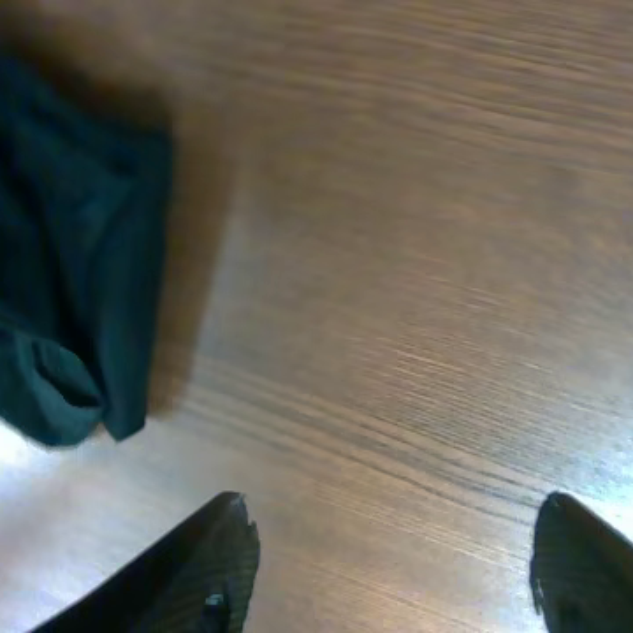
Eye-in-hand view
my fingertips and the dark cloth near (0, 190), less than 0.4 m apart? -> yes
